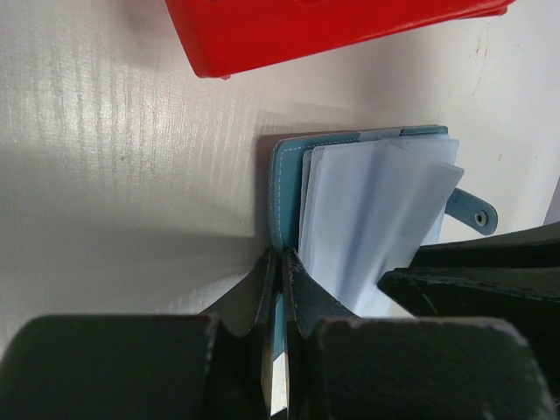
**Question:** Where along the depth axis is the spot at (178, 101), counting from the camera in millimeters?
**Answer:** 96 millimetres

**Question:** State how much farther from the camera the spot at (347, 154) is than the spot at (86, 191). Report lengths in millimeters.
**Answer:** 61 millimetres

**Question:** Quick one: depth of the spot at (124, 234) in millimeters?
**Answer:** 98 millimetres

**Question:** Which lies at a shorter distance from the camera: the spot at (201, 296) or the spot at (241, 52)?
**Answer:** The spot at (241, 52)

